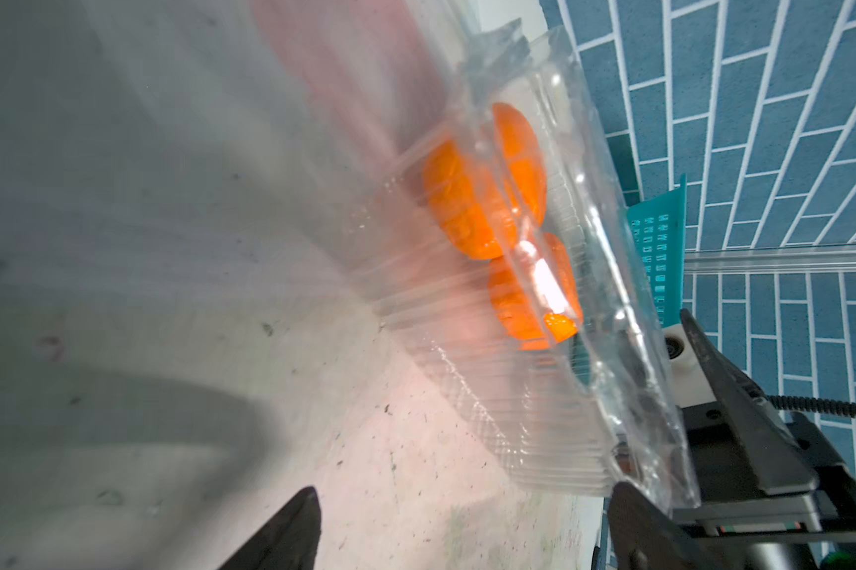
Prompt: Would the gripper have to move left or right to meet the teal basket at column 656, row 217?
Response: I'd say right.

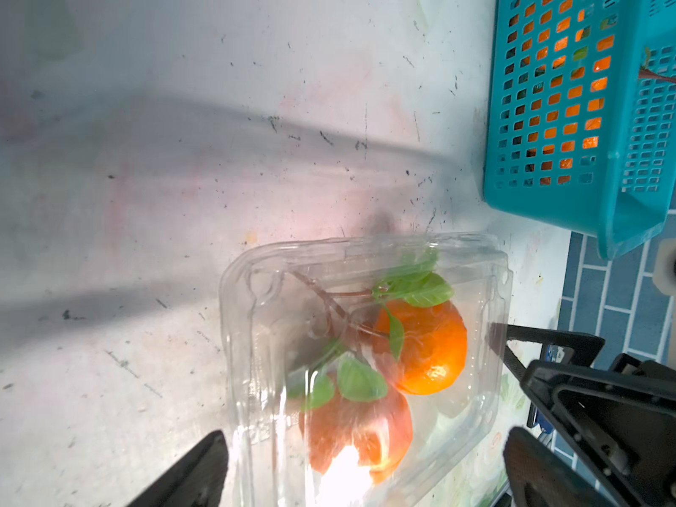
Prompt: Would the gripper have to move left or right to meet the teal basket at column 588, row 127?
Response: I'd say right.

